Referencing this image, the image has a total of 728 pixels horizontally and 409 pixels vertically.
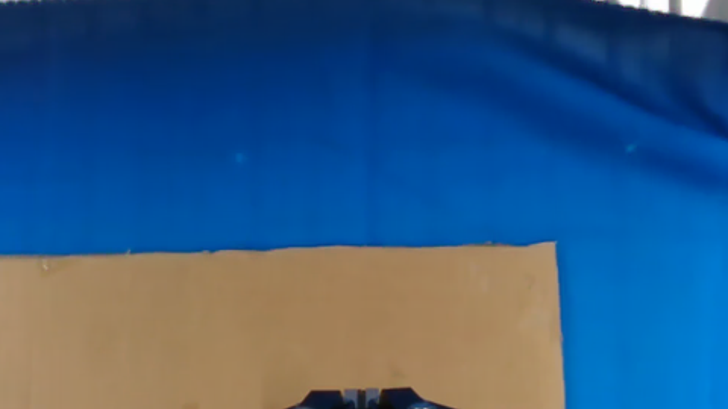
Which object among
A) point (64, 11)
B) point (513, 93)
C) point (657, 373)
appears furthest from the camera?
point (64, 11)

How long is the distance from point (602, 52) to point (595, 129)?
0.052 m

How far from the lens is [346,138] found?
46.3 cm

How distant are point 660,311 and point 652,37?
0.176 meters

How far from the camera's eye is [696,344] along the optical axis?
421 millimetres

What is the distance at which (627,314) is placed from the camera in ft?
1.401

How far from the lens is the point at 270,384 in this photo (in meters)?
0.439

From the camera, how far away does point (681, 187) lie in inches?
17.14

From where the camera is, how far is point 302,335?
1.450 ft

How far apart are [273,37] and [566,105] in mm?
203

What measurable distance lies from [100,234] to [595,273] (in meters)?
0.329

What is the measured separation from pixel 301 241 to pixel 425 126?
113mm

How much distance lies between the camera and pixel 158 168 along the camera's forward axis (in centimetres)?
47.2

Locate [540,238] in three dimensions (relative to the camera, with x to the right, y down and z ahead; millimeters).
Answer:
(114, 22, 440)

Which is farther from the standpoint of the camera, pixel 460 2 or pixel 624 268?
pixel 460 2

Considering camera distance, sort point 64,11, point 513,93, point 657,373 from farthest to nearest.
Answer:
point 64,11
point 513,93
point 657,373

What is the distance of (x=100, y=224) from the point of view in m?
0.470

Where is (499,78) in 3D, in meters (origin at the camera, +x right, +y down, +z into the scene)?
(0.090, -0.084, 0.458)

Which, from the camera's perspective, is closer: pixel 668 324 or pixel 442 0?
pixel 668 324

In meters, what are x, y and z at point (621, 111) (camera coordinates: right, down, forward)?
(0.166, -0.060, 0.446)

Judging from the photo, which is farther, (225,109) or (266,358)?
(225,109)

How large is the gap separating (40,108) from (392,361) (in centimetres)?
30.2

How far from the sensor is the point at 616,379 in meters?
0.422
